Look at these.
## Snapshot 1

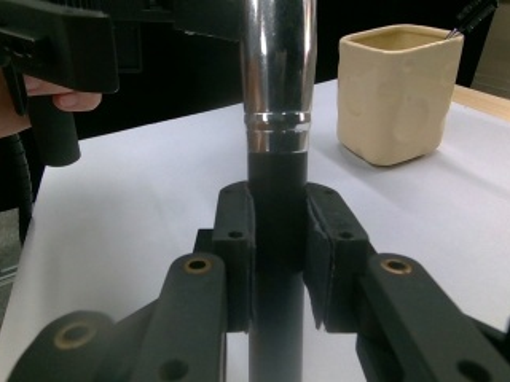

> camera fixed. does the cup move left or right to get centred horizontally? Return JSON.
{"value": "left"}
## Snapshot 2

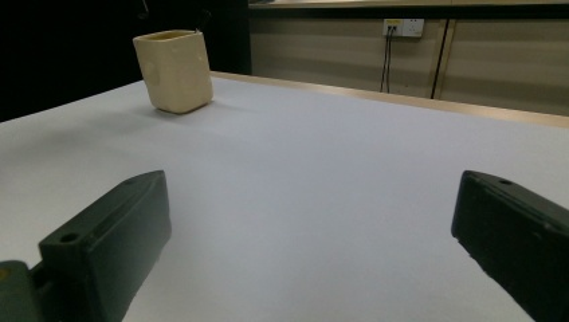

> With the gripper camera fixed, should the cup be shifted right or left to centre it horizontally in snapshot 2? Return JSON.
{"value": "right"}
